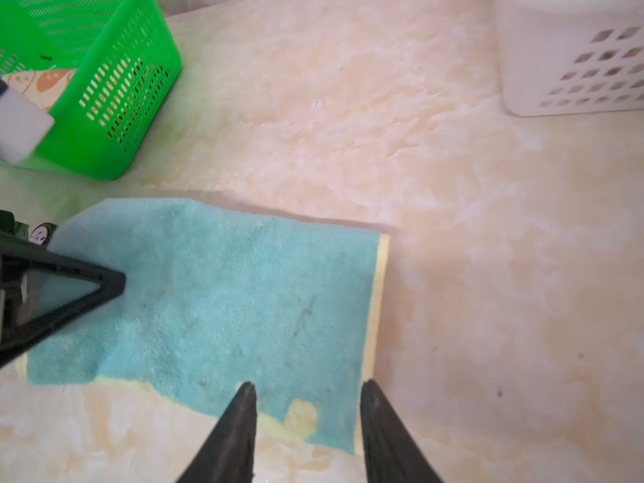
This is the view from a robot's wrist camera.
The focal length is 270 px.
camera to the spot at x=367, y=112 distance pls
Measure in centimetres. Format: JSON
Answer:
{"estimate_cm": 26.3}
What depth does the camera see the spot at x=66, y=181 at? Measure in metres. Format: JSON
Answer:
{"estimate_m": 0.329}
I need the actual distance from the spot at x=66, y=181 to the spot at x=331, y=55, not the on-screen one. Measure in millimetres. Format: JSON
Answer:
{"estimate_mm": 363}
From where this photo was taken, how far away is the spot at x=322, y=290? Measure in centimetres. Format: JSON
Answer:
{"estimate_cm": 18.9}
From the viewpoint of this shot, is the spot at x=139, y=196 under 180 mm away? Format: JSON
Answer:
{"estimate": false}
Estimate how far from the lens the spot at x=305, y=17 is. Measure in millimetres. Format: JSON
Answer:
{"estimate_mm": 340}
